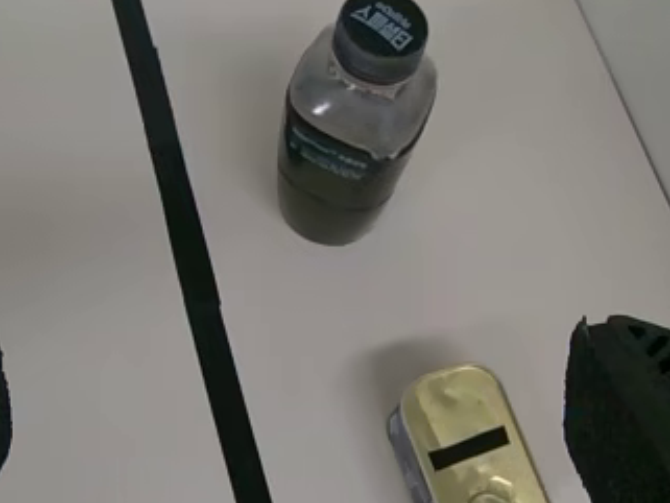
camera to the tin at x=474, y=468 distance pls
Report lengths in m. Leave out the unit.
0.402

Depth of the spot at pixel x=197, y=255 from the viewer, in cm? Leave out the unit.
47.3

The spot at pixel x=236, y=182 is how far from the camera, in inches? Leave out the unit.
19.5

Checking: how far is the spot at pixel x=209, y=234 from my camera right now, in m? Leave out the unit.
0.479

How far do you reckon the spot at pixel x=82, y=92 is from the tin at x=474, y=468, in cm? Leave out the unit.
31.9

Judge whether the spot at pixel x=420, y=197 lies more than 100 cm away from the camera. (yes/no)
no

